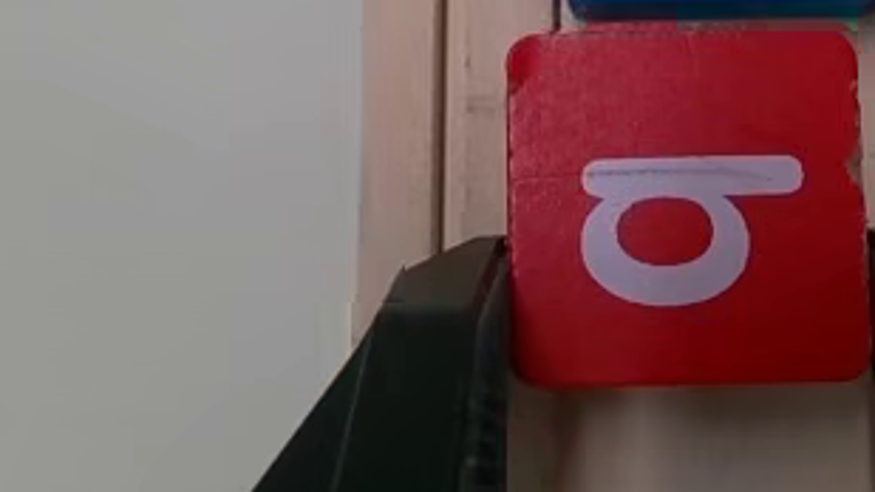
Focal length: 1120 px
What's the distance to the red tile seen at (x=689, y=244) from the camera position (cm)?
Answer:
8.9cm
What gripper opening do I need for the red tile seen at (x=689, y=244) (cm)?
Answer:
2.8cm
